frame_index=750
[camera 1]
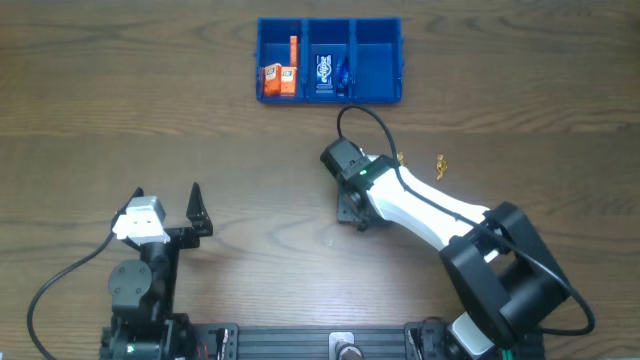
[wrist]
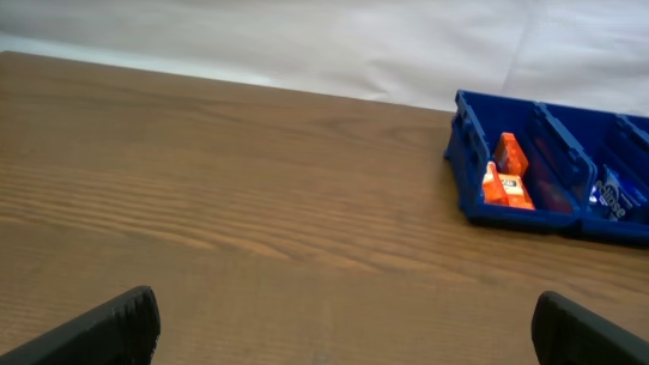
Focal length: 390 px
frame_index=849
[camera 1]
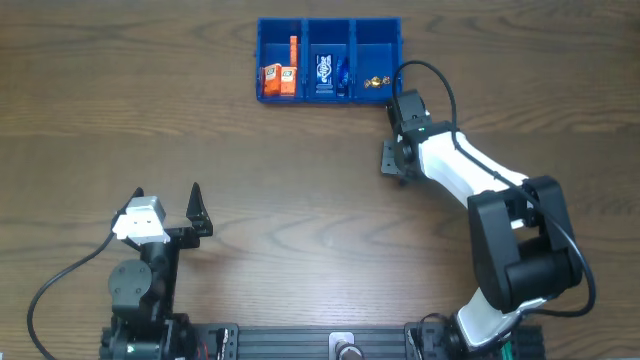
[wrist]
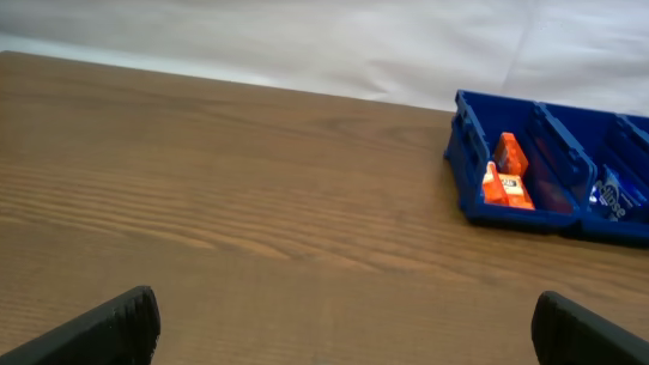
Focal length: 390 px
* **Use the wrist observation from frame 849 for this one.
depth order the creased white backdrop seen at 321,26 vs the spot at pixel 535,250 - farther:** The creased white backdrop seen at 321,26
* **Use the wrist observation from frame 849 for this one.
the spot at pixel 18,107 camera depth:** 49.2 cm
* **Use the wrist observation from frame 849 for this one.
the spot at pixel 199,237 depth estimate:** 33.8 cm
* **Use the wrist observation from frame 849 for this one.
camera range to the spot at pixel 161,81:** 59.2 cm
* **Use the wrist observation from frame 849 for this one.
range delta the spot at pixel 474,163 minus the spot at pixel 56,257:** 7.1 cm
